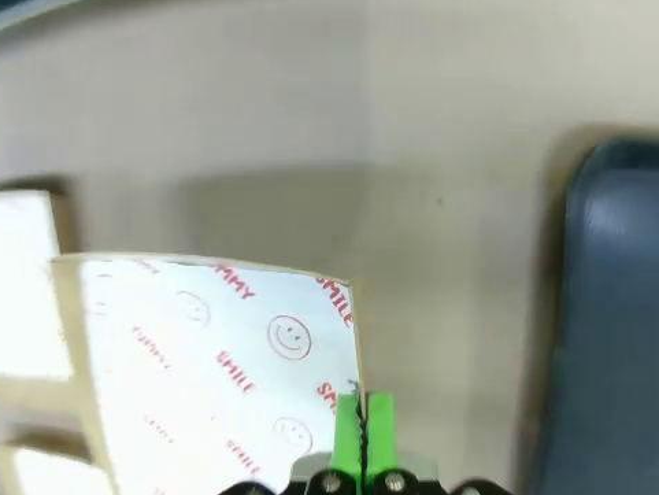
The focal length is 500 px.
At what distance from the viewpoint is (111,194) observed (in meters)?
0.27

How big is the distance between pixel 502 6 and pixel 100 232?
0.842 feet

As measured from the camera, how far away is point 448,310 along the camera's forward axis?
0.869 ft

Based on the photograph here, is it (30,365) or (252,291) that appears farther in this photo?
(30,365)

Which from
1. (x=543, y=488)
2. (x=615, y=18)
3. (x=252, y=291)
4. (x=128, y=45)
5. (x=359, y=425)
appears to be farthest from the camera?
(x=543, y=488)

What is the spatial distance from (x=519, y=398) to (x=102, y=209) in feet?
0.90

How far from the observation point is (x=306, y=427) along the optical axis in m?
0.17

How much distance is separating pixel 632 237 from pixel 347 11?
0.19 meters

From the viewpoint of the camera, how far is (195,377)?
0.580 ft

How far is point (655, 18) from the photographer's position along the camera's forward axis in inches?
8.19

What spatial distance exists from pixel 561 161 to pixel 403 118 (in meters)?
0.09

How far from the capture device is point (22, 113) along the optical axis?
26.6 centimetres

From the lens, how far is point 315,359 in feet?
0.53

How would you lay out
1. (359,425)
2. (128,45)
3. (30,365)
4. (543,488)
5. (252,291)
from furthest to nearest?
1. (30,365)
2. (543,488)
3. (128,45)
4. (252,291)
5. (359,425)

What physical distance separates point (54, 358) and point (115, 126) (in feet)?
0.55

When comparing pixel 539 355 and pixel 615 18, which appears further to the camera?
pixel 539 355

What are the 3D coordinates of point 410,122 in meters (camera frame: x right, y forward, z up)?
(0.040, 0.242, 0.063)

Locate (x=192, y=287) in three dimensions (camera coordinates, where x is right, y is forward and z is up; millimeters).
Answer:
(-48, 168, -13)

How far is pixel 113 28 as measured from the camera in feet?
0.81

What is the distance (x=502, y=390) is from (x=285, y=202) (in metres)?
0.17

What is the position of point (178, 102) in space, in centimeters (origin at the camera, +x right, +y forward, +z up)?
(-8.2, 25.3, 7.9)

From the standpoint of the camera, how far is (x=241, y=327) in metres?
0.17

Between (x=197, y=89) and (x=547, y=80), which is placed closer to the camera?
(x=547, y=80)
